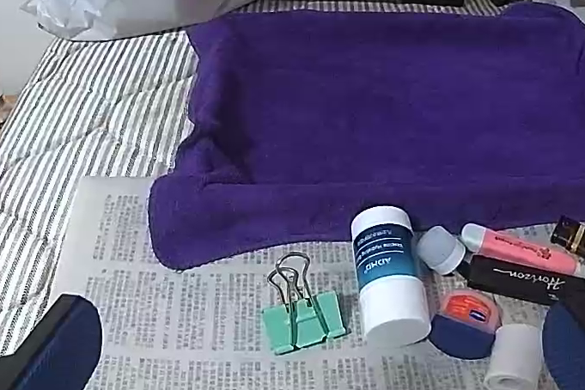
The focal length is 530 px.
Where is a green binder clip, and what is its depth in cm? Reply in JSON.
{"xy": [302, 318], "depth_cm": 27.5}
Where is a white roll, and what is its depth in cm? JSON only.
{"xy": [513, 358], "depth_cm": 24.1}
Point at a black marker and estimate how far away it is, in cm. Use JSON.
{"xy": [521, 281], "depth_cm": 29.4}
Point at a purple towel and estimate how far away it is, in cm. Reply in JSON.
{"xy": [401, 112], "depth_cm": 41.3}
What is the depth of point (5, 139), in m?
0.387
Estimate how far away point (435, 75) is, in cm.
45.1
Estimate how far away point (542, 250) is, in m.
0.310
